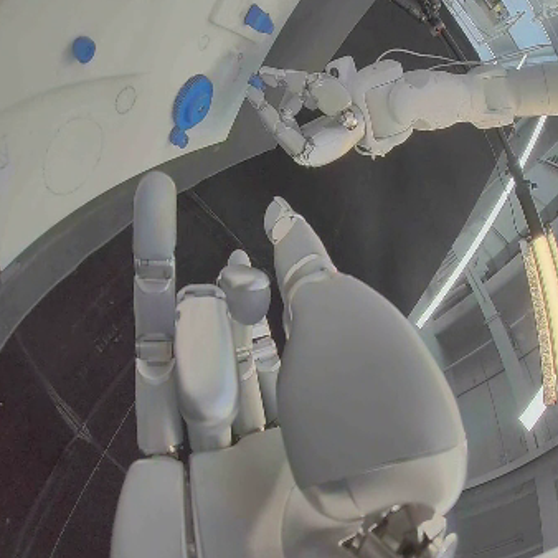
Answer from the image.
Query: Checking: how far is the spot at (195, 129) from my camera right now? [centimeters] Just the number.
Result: 31.0
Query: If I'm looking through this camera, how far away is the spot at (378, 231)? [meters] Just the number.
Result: 1.091
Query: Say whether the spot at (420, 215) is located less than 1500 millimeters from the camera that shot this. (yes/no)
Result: yes
